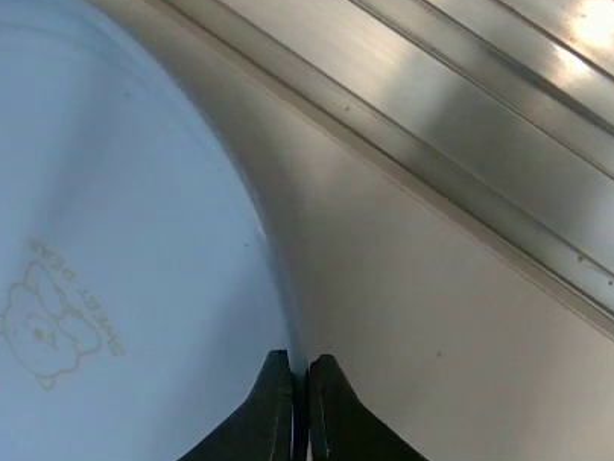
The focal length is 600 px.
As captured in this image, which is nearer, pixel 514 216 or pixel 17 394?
pixel 514 216

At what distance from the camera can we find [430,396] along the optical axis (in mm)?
158

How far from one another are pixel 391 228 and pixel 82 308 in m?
0.091

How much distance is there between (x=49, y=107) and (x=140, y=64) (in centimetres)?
3.2

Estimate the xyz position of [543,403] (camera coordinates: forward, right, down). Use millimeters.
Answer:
(150, 61, 45)

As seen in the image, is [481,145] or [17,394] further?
[17,394]

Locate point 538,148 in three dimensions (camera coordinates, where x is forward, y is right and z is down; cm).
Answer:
(14.4, 5.5, -2.0)

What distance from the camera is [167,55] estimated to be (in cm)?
16.0

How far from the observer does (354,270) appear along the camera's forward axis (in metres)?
0.158

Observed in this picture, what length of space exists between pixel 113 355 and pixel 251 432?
0.310 feet

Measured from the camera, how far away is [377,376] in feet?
0.529

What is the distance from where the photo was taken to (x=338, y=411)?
0.100 meters

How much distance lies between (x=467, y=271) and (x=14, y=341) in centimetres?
13.8

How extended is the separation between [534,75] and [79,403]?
0.156 metres

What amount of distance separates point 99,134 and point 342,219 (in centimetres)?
6.6

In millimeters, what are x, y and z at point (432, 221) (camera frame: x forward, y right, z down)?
(149, 31, -2)

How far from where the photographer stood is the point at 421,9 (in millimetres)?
146

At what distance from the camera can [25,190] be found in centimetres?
16.9

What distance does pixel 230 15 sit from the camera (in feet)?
0.521

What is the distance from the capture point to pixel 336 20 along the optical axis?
0.494ft
